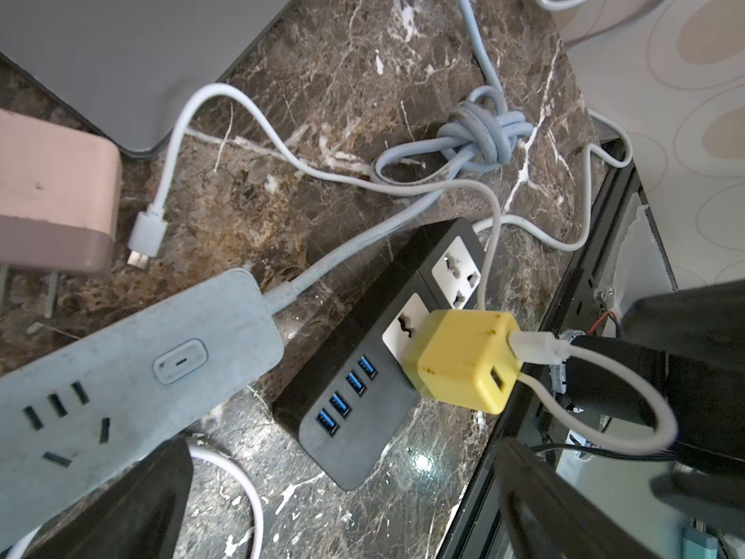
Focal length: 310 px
(1) is the gripper right of the silver laptop at (x=121, y=59)
A. Yes
B. No
Solution: A.
(2) How much more forward travel do the fingers need to be level with the silver laptop at (x=121, y=59)?
A. 0.085 meters
B. 0.048 meters
Solution: A.
(3) Is the black power strip at (x=345, y=404) left or right of the gripper, and by how much?
Solution: Right: 0.003 meters.
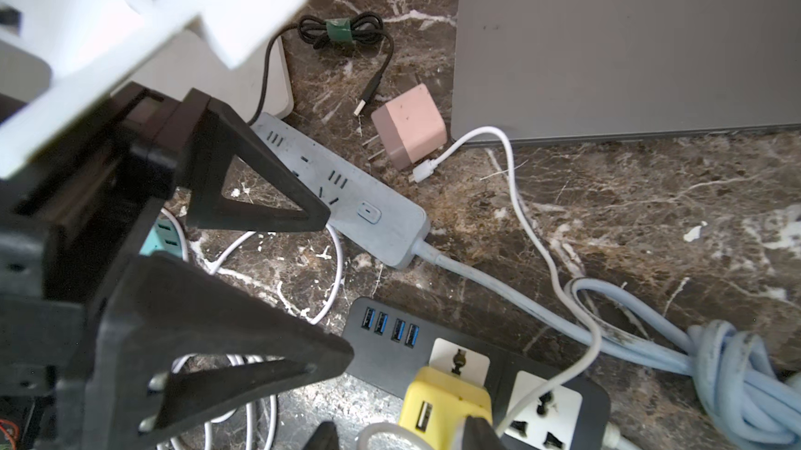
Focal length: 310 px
(4) is the gripper right of the yellow charger at (x=442, y=398)
A. No
B. Yes
Solution: A.
(5) How much more forward travel do the fingers need to be level with the yellow charger at (x=442, y=398)?
A. 0.039 meters
B. 0.026 meters
C. 0.058 meters
D. 0.017 meters
Solution: A.
(6) Is the black power strip at (x=396, y=340) left or right of the gripper, and by how much?
Solution: Left: 0.005 meters.
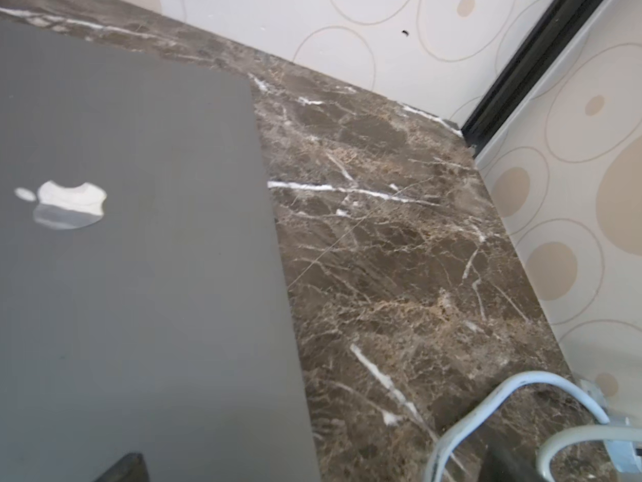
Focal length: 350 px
(7) is the gripper right of the grey laptop at (x=54, y=328)
A. Yes
B. No
Solution: A.
(8) How much more forward travel do the fingers need to be level with the apple logo at (x=71, y=207)?
A. 0.104 meters
B. 0.161 meters
Solution: A.
(9) Is the apple logo at (x=71, y=207) left or right of the gripper, and by how much?
A. left: 0.125 meters
B. right: 0.125 meters
Solution: A.
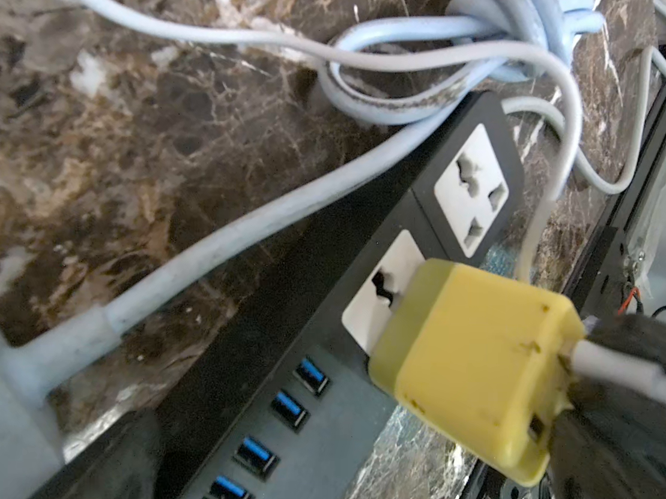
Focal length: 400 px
(10) is the gripper right of the yellow charger at (x=463, y=360)
A. No
B. Yes
Solution: A.
(11) How much more forward travel do the fingers need to be level with the black power strip at (x=275, y=412)?
Solution: 0.006 meters.
(12) Is the black power strip at (x=275, y=412) left or right of the gripper, and by how much?
Solution: Left: 0.018 meters.
